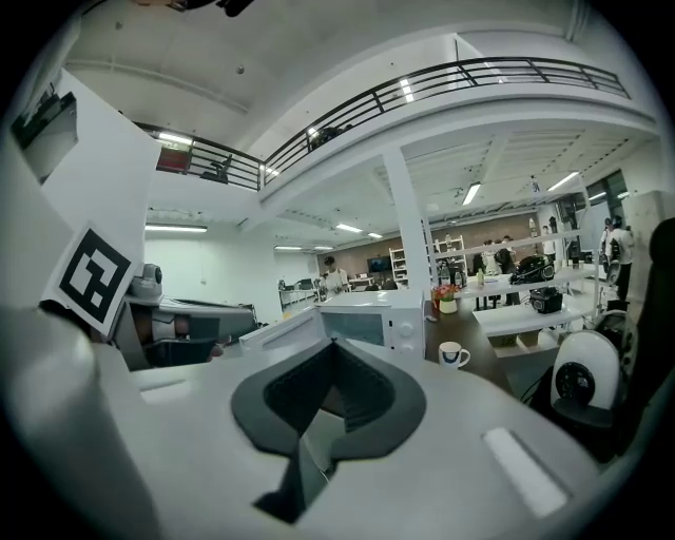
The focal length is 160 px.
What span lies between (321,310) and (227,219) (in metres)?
3.567

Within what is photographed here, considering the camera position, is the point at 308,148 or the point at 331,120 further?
the point at 308,148

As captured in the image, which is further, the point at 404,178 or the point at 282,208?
the point at 282,208

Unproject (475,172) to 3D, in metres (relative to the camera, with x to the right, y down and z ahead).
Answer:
(2.489, -1.680, 2.120)

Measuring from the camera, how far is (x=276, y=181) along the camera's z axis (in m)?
2.250

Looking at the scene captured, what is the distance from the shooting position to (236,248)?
11.028 feet

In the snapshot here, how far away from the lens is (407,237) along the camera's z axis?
140.8cm

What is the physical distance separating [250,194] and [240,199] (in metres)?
0.204

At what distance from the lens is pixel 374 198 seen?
3.212 metres

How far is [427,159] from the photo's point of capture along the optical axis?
74.85 inches

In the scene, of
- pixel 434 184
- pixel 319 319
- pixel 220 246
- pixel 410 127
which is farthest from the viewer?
pixel 220 246

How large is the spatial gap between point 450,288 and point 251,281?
12.722 feet

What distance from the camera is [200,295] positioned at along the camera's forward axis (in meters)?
2.550

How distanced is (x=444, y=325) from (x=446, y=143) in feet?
5.877

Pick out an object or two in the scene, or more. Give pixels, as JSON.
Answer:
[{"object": "microwave", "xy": [369, 322]}]

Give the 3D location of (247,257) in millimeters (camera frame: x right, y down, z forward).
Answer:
(-2185, -171, 3556)

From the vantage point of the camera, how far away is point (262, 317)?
11.815ft

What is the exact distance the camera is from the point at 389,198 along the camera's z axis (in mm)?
2823
